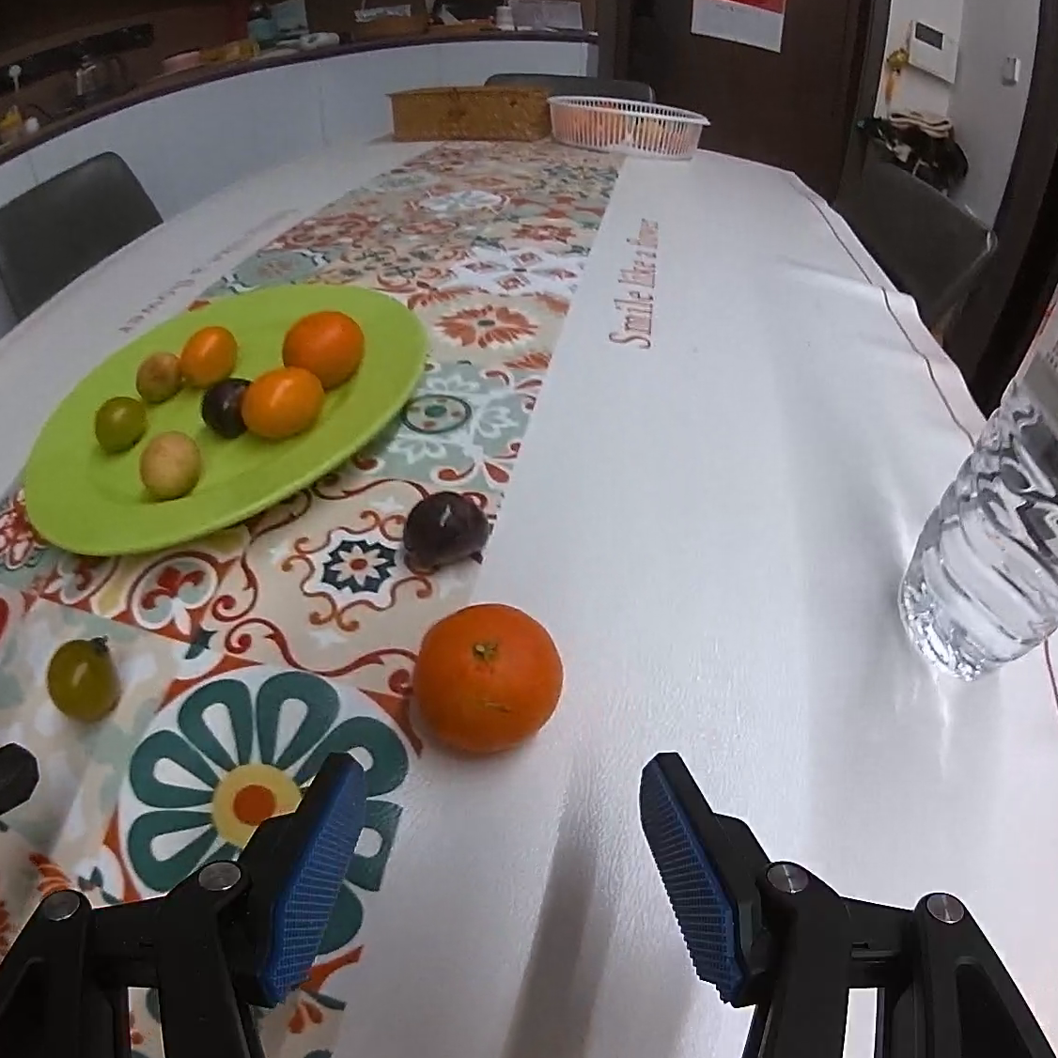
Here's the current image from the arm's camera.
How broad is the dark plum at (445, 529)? Somewhere near 1.2 inches.
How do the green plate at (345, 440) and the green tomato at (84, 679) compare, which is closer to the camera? Pretty sure it's the green tomato.
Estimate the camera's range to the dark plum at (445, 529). About 7.3 inches from the camera.
